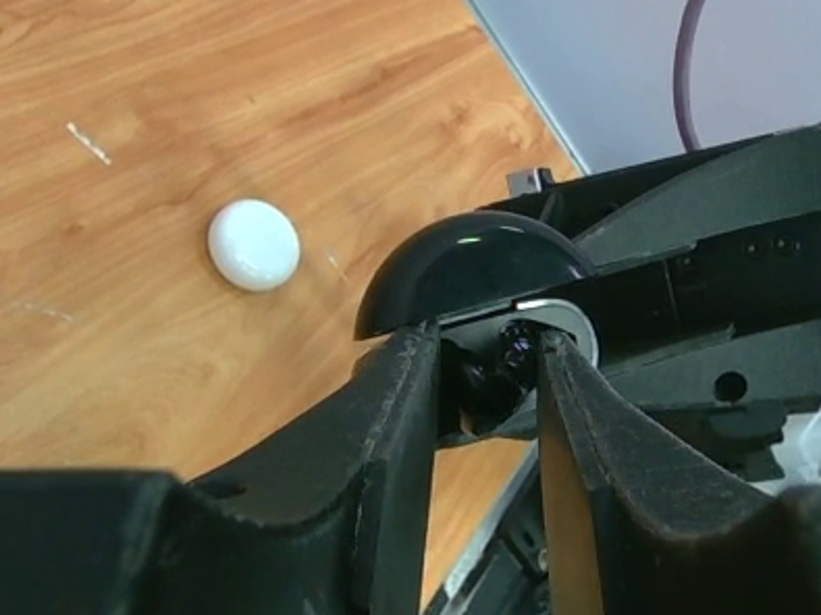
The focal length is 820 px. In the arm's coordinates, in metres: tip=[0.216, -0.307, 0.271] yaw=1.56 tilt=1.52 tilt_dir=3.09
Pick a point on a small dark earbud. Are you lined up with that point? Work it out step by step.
Small dark earbud: at (516, 348)
Spot straight below the gripper: (22, 575)
Offset right in the picture ≈ 0.007 m
Offset up in the picture ≈ 0.001 m
Picture right, in the arm's axes = (cos(yaw), sin(yaw)) = (cos(1.56), sin(1.56)) = (0.011, 1.000)
Picture up, in the arm's axes = (-sin(yaw), cos(yaw)) = (-1.000, 0.011)
Move = offset right × picture right + offset up × picture up = 0.007 × (0.011, 1.000) + 0.001 × (-1.000, 0.011) = (-0.001, 0.007) m
Goal = tip + move = (0.216, -0.307) + (-0.001, 0.007) = (0.215, -0.300) m
Length of the move = √((-0.001)² + 0.007²) = 0.007 m
Lined up (within 0.02 m)? 0.007 < 0.02, so yes
